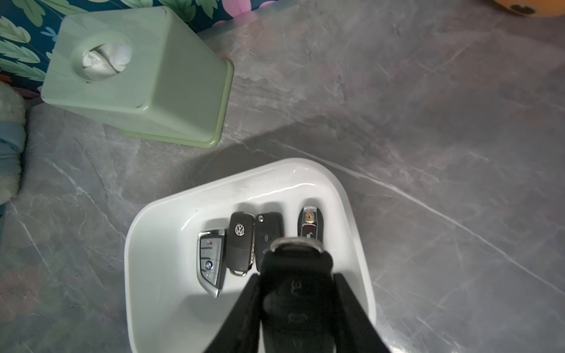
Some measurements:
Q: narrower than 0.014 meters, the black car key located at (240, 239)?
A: No.
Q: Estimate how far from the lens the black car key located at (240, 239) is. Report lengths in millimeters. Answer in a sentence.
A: The estimated depth of the black car key located at (240, 239) from the camera is 232 millimeters.
